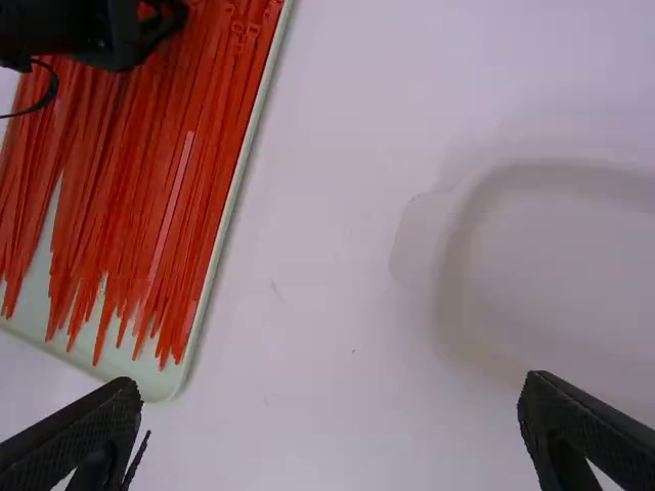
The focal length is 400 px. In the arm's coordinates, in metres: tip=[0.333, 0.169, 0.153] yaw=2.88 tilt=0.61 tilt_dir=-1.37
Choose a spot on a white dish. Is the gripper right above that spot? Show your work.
White dish: pixel (553, 277)
Going straight down, the gripper lands at: (415, 323)
Error right in the picture ≈ 0.085 m
Error up in the picture ≈ 0.029 m
Picture right, in the arm's axes = (cos(yaw), sin(yaw)) = (cos(2.88), sin(2.88)) = (-0.966, 0.259)
Picture up, in the arm's axes = (-sin(yaw), cos(yaw)) = (-0.259, -0.966)
Move = error right × picture right + error up × picture up = 0.085 × (-0.966, 0.259) + 0.029 × (-0.259, -0.966) = (-0.090, -0.006) m
New position = tip + move = (0.333, 0.169) + (-0.090, -0.006) = (0.243, 0.163) m
Distance to move = √((-0.090)² + (-0.006)²) = 0.090 m
Lined up (within 0.02 m)? 0.090 ≥ 0.02, so no
